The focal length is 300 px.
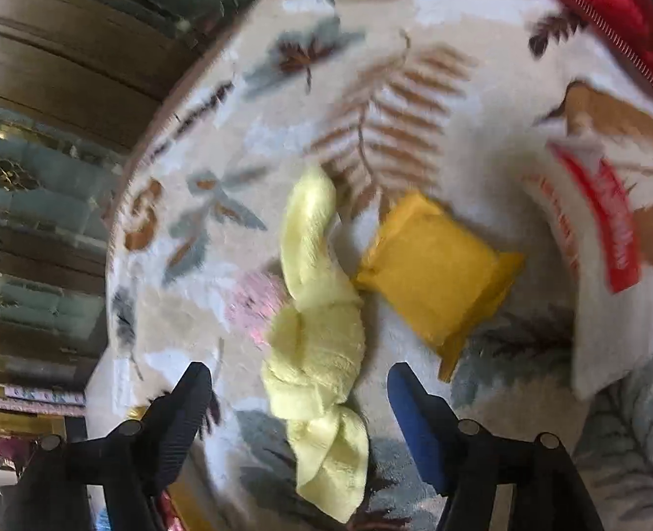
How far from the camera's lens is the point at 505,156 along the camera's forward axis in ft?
0.459

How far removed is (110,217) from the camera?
51.5 centimetres

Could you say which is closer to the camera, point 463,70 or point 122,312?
point 463,70

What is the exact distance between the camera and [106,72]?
1.838ft

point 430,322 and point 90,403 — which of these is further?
point 90,403

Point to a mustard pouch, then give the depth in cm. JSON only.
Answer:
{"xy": [436, 274], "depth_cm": 12.5}

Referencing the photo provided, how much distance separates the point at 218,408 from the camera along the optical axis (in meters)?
0.206

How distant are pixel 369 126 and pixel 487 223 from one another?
10.3cm

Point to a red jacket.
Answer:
[608,8]

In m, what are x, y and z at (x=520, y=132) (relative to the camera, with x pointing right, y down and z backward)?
(0.113, -0.078, -0.136)

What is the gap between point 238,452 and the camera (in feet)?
0.609

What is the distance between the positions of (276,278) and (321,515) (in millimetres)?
157

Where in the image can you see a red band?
(620,236)

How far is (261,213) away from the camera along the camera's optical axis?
0.723 ft

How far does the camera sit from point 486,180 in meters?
0.145

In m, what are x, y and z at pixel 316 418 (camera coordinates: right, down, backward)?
(-0.004, 0.077, -0.140)

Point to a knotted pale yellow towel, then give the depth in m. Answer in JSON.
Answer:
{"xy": [318, 342], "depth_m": 0.142}

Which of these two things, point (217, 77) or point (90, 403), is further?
point (90, 403)

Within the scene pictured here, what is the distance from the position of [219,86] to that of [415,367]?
414mm

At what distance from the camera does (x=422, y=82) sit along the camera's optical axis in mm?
175

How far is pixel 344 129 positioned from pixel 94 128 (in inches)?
36.63
